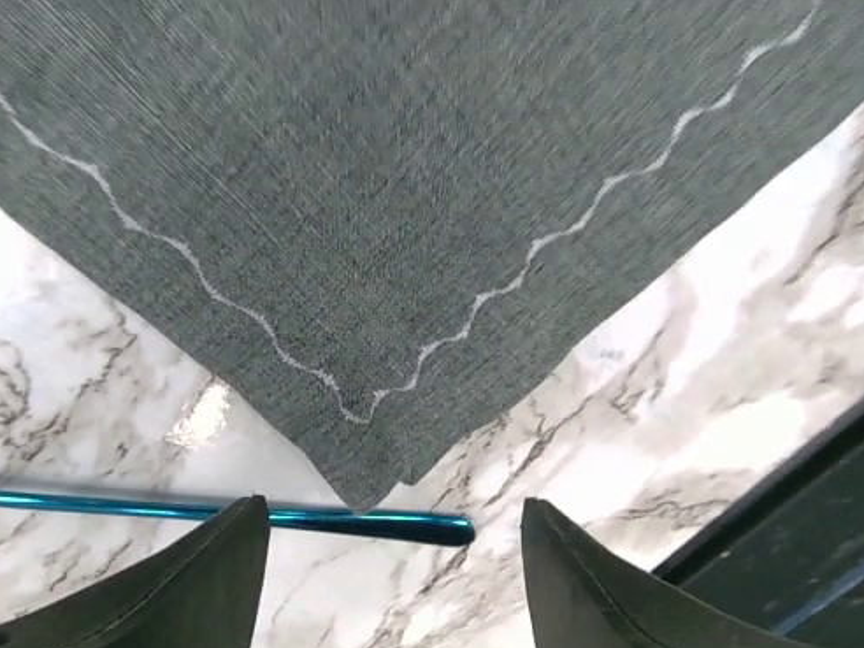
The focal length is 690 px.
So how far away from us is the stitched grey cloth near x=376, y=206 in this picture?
The estimated depth of the stitched grey cloth from the camera is 16.6 centimetres.
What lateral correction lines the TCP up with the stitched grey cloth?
The left/right gap between the gripper fingers and the stitched grey cloth measures 0.5 centimetres to the left.
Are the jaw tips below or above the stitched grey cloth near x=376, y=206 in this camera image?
In the camera image, the jaw tips are below the stitched grey cloth near x=376, y=206.
